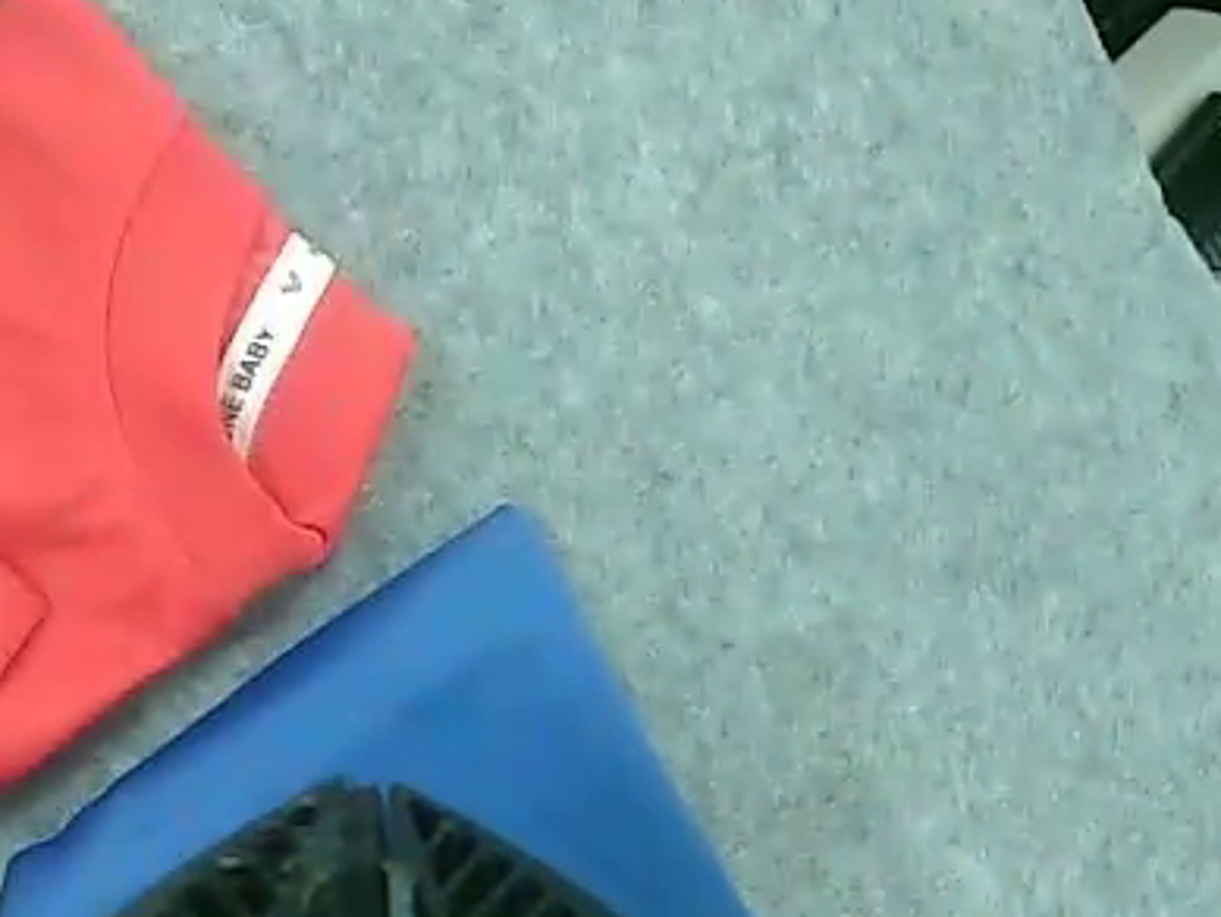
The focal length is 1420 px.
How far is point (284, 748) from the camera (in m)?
0.270
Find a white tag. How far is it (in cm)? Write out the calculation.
Position in the image: (299, 277)
Endpoints: (226, 428), (310, 245)
Size in pixels = √((310 − 226)² + (428 − 245)²) = 201 px
Physical size ≈ 3.8 cm
Distance from the camera = focal length × physical size / size in pixels = 1420 × 3.8 / 201 = 26.8 cm
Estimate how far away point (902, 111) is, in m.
0.339
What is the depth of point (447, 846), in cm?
12.7
